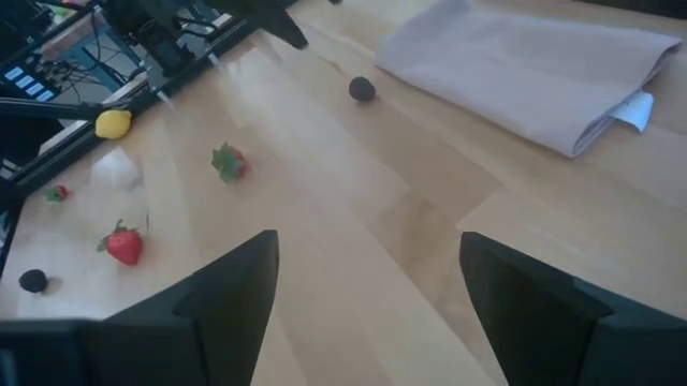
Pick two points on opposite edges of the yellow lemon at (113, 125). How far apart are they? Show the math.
True size ≈ 4.6 cm
Edge pixels: (113, 110), (113, 138)
Apparent size = 138 - 110 = 28 px
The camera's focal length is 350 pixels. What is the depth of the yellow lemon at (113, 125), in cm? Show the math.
Distance = focal length * true size / apparent size = 350 * 4.6 / 28 = 57.5 cm
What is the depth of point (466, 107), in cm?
30.1
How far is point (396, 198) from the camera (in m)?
0.279
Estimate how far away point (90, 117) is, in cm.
59.3
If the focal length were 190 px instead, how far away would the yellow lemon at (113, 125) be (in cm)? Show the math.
Distance = focal length * true size / apparent size = 190 * 4.6 / 28 = 31.2 cm
